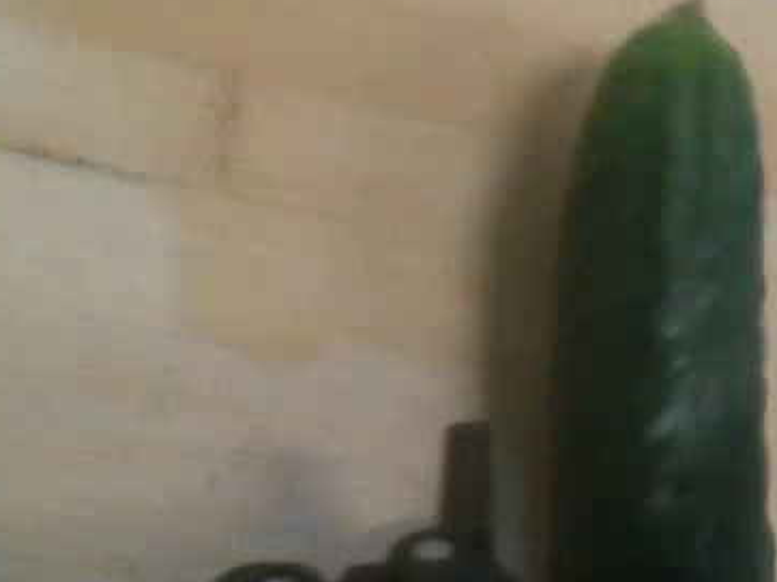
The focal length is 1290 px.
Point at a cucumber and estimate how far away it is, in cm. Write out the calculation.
Position in the image: (670, 346)
Opposite edges: (550, 344), (764, 335)
Size in pixels = √((764 - 550)² + (344 - 335)²) = 214 px
True size ≈ 3.7 cm
Distance from the camera = focal length · true size / size in pixels = 1290 · 3.7 / 214 = 22.3 cm
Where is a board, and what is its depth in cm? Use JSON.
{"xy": [93, 282], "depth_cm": 23.5}
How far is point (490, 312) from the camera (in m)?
0.252
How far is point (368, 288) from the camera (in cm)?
24.7
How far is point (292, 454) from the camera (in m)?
0.240
